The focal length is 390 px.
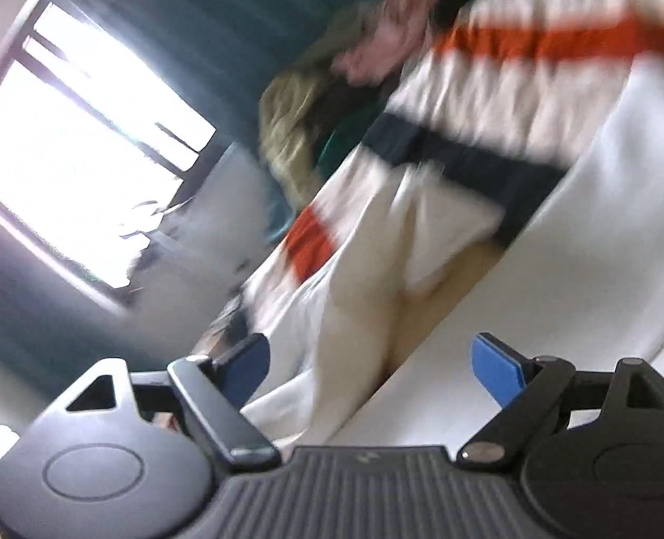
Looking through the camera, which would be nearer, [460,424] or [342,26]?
[460,424]

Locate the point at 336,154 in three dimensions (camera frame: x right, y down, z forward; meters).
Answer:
(0.012, -0.373, 1.250)

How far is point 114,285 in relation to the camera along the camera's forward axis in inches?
72.99

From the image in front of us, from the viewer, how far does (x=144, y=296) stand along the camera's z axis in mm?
1788

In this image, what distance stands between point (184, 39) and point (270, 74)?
43.4 cm

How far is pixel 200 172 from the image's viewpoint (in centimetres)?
167.1

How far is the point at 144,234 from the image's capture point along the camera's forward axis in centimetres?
165.3

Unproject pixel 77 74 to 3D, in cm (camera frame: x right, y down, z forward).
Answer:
(-132.7, -95.1, 151.4)

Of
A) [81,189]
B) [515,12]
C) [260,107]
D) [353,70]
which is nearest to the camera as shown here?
[515,12]

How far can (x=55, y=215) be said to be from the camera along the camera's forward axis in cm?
171.8

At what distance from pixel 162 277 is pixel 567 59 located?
1.823m

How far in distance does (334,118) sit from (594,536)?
135.9 centimetres

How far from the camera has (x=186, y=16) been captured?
1.391m

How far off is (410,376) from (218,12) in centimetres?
175.8

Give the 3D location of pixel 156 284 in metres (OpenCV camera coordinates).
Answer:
(-0.855, 0.077, 1.784)

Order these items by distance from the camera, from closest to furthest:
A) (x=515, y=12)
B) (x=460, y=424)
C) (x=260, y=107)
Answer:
1. (x=460, y=424)
2. (x=515, y=12)
3. (x=260, y=107)

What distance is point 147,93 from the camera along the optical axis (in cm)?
163.6

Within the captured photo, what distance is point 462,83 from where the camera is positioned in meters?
0.496

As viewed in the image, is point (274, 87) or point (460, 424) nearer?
point (460, 424)

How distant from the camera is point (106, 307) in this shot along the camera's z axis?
1767 mm

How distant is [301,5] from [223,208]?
1000 mm

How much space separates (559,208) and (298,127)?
1227 millimetres

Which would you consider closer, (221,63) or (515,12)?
(515,12)
